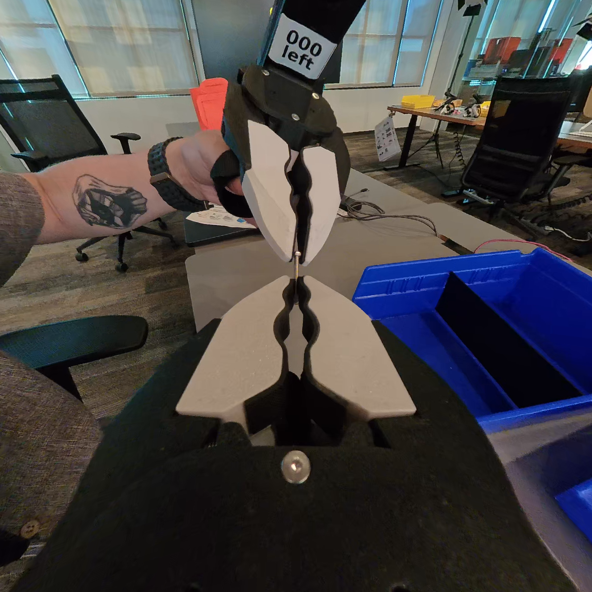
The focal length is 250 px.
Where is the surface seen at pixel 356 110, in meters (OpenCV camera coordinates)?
(1.189, -3.639, 4.873)

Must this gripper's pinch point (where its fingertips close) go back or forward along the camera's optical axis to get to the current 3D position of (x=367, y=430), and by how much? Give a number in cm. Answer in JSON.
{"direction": "back", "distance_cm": 8.5}

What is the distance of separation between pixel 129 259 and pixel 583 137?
3217mm

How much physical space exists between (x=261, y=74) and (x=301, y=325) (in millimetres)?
308

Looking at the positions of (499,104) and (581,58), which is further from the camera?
(581,58)

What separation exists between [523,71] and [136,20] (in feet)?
21.396

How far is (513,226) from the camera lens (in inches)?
83.44

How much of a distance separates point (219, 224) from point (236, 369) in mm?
684

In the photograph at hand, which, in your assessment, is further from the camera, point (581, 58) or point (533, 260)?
point (581, 58)

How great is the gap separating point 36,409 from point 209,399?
10.37 inches

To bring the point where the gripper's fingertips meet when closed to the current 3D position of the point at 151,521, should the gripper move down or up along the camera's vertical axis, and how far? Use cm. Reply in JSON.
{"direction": "down", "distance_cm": 4.7}

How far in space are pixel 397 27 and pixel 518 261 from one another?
249.96 inches

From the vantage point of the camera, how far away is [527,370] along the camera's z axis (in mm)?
276

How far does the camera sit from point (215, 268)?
518mm

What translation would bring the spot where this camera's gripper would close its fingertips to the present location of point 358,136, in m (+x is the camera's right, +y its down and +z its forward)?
(1.248, -3.182, 4.821)

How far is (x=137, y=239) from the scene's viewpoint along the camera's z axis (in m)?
2.033

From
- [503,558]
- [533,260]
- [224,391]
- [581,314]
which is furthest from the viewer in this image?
[533,260]

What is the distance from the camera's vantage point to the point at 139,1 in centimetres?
315.2

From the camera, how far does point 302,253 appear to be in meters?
0.144

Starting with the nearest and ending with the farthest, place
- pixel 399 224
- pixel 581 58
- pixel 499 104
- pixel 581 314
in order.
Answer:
pixel 581 314, pixel 399 224, pixel 499 104, pixel 581 58

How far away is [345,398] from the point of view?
2.66 inches

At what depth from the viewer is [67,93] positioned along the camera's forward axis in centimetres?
158.3

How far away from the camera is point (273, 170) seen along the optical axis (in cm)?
14.8

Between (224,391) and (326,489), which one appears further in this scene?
(224,391)

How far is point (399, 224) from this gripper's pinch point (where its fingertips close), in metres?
0.608

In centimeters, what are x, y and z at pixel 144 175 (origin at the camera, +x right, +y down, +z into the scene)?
(-16.2, -12.8, 26.5)

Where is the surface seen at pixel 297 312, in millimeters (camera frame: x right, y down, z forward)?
(2, 28, 424)
